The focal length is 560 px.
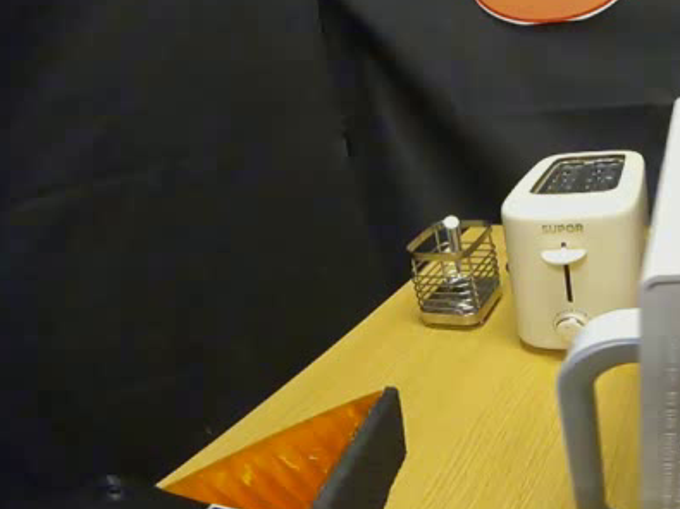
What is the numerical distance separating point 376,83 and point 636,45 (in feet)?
1.357

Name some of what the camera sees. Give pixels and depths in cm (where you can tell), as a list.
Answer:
- wire rack [457,272]
- toaster [577,245]: 40.3 cm

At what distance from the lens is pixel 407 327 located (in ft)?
1.901

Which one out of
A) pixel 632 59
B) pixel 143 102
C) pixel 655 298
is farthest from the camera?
pixel 143 102

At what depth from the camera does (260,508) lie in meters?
0.102

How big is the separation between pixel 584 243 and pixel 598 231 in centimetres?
1.6

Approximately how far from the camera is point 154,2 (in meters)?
0.700

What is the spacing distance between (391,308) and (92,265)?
0.469 metres

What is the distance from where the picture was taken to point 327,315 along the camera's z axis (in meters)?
0.951

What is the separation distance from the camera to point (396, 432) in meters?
0.148

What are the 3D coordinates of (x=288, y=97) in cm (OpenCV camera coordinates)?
(-9.1, -26.7, 82.7)

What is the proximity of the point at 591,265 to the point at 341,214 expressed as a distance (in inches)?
21.81

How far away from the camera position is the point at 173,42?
73.3 centimetres

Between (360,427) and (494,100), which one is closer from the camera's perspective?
(360,427)

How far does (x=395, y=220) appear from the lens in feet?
3.069

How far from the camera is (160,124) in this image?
2.506 feet

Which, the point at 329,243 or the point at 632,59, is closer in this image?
the point at 632,59

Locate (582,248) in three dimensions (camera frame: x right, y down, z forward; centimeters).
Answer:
(18.9, -0.3, 40.2)
